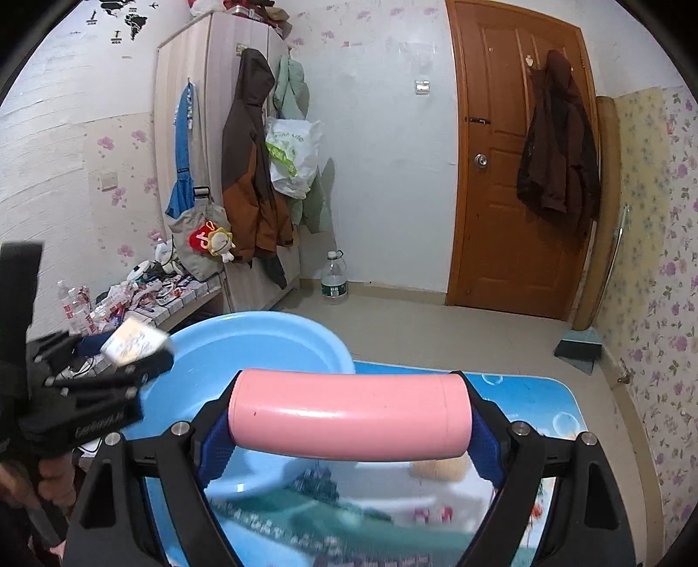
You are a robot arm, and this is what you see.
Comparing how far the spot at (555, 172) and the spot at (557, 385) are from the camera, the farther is the spot at (555, 172).
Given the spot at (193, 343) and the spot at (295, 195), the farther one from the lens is the spot at (295, 195).
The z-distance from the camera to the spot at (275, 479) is 15 centimeters.
